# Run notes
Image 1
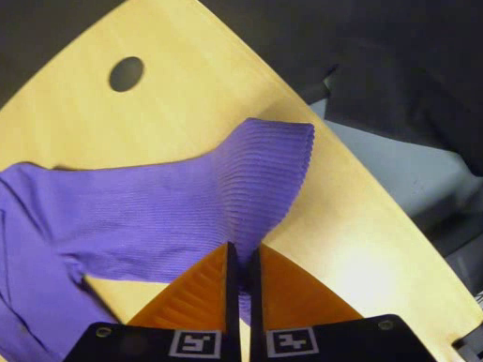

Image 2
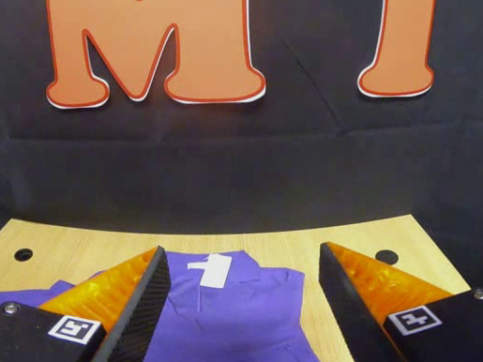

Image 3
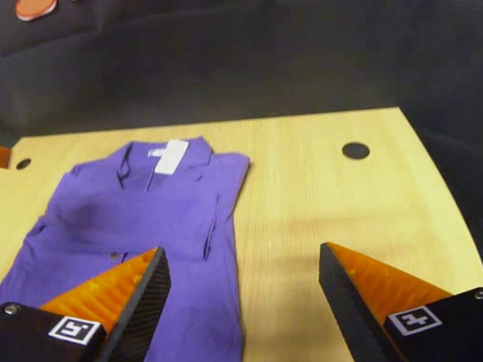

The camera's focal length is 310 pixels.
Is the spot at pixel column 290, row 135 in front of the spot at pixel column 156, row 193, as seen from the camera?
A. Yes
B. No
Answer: B
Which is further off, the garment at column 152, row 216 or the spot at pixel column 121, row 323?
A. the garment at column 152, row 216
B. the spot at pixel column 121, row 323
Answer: A
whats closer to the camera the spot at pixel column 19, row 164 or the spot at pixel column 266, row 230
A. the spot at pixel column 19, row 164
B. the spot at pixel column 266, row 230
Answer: B
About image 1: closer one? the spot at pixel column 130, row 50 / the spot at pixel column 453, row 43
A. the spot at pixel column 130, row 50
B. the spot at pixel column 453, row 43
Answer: A
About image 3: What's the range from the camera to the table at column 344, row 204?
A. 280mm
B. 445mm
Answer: B
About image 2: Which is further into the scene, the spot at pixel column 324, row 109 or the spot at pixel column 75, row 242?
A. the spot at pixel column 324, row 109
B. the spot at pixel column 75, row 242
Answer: B
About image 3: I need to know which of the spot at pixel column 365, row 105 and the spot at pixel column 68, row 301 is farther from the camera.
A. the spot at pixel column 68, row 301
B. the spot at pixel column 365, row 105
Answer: B
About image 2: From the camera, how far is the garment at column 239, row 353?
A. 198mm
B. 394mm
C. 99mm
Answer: B
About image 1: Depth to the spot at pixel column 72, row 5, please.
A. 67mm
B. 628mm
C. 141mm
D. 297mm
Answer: D
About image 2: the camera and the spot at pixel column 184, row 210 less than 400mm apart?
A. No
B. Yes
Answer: A
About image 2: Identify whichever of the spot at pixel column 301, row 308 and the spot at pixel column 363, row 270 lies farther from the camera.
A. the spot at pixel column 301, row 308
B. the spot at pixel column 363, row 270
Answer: A
